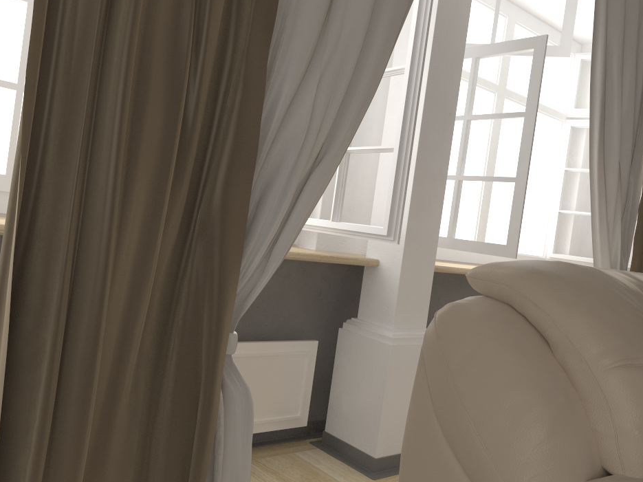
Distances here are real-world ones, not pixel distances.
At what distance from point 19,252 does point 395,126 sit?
1.65 meters

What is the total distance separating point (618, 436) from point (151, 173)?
1009mm

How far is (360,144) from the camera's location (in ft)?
8.71

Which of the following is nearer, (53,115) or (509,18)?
(53,115)

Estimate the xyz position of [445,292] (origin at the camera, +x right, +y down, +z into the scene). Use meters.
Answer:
(0.64, 0.27, 3.15)

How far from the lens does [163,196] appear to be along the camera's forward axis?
125cm

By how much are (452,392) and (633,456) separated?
1.09 feet

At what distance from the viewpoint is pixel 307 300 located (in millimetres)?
2557

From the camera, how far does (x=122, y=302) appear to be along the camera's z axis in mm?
1226

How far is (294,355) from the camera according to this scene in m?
2.40

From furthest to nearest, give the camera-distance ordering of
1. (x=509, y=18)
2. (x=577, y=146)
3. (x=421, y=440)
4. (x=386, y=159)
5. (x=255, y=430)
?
(x=577, y=146), (x=509, y=18), (x=386, y=159), (x=255, y=430), (x=421, y=440)

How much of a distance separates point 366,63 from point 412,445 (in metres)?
1.00

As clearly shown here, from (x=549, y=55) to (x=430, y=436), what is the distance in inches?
83.5

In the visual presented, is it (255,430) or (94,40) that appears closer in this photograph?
(94,40)

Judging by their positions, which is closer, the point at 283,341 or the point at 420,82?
the point at 420,82

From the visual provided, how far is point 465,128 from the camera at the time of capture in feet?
8.92

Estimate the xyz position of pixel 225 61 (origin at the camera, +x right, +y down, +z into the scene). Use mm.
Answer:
(-221, -412, 1394)

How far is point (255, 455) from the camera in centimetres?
234

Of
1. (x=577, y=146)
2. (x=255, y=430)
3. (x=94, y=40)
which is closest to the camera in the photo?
(x=94, y=40)

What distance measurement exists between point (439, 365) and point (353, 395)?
1219 mm

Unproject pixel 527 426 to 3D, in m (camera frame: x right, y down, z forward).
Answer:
(0.37, 0.34, 1.11)

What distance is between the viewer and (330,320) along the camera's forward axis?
2654mm

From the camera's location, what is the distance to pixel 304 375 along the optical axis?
2445 mm
